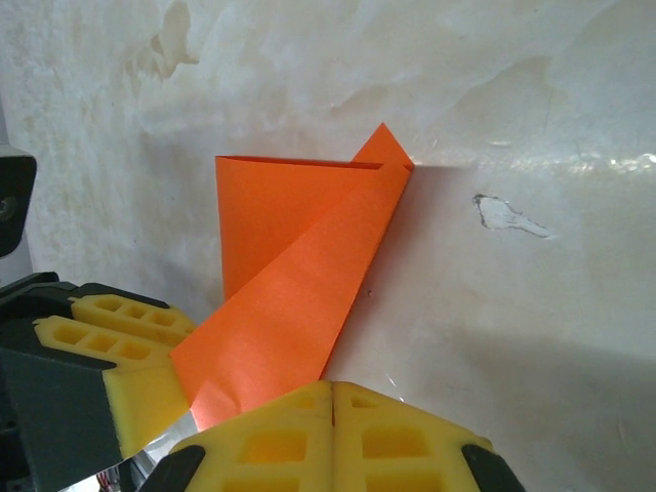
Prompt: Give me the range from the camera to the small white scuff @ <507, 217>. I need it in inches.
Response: 3.4

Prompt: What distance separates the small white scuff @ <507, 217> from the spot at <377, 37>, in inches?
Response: 2.2

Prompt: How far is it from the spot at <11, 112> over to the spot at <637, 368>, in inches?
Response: 24.9

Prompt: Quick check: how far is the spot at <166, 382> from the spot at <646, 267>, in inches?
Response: 5.7

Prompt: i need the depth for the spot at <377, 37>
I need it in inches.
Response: 3.9

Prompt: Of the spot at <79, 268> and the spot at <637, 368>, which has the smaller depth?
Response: spot at <637, 368>

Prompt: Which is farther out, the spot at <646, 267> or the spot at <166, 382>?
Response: spot at <166, 382>

